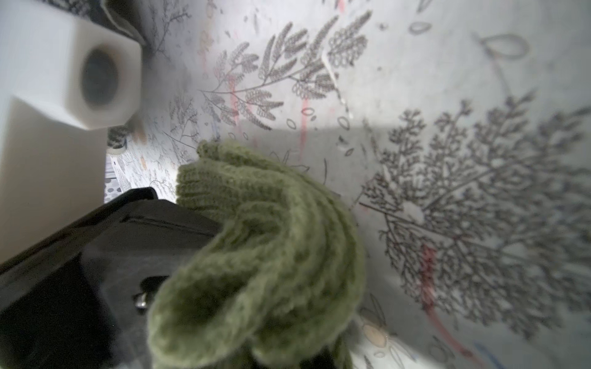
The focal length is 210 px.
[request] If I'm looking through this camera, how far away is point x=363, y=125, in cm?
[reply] About 6.9 cm.
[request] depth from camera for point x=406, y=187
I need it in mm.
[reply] Depth: 65 mm.
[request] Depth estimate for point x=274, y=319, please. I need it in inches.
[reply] Somewhere near 2.6 in.
